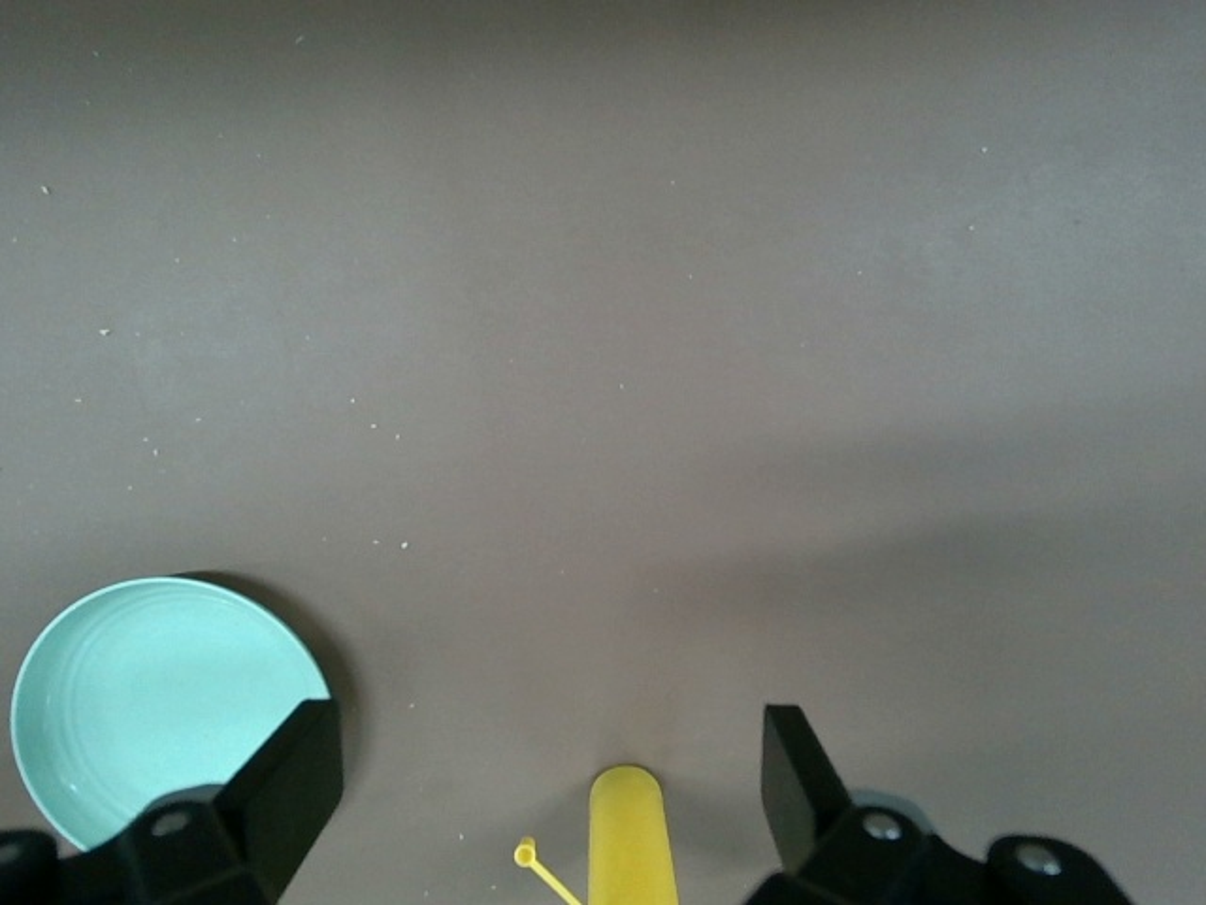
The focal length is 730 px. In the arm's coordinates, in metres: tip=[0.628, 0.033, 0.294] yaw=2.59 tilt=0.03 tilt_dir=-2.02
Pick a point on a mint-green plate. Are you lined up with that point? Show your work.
Mint-green plate: pixel (157, 683)
Where the gripper would land: (587, 510)
Gap right in the image ≈ -0.278 m
Gap up in the image ≈ -0.109 m
Image right, in the arm's axes = (cos(yaw), sin(yaw)) = (cos(2.59), sin(2.59)) = (-0.852, 0.524)
Image up, in the arm's axes = (-sin(yaw), cos(yaw)) = (-0.524, -0.852)
Move = gap right · image right + gap up · image up = -0.278 · (-0.852, 0.524) + (-0.109) · (-0.524, -0.852) = (0.294, -0.053) m
Target = tip + move = (0.628, 0.033) + (0.294, -0.053) = (0.922, -0.020) m
Length of the move = √(0.294² + (-0.053)²) = 0.299 m
Lined up (within 0.02 m)? 0.299 ≥ 0.02, so no
